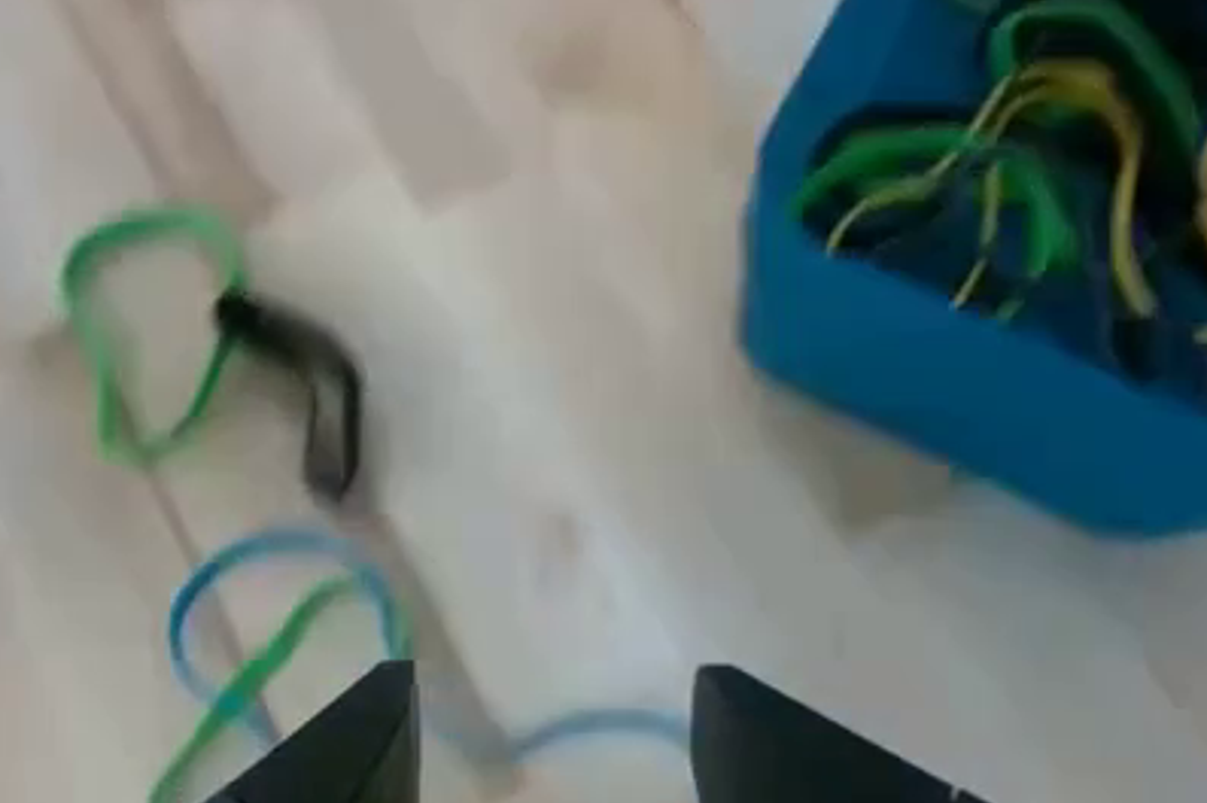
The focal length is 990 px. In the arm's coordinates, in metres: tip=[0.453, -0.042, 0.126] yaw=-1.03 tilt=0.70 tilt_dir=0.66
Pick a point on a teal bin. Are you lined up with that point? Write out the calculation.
Teal bin: pixel (950, 390)
Where the gripper would land, going straight down: (570, 795)
Error right in the picture ≈ 0.076 m
Error up in the picture ≈ 0.072 m
Picture right, in the arm's axes = (cos(yaw), sin(yaw)) = (cos(-1.03), sin(-1.03)) = (0.515, -0.857)
Picture up, in the arm's axes = (-sin(yaw), cos(yaw)) = (0.857, 0.515)
Move = error right × picture right + error up × picture up = 0.076 × (0.515, -0.857) + 0.072 × (0.857, 0.515) = (0.101, -0.028) m
Target = tip + move = (0.453, -0.042) + (0.101, -0.028) = (0.554, -0.070) m
Distance to move = √(0.101² + (-0.028)²) = 0.105 m
Lined up (within 0.02 m)? 0.105 ≥ 0.02, so no
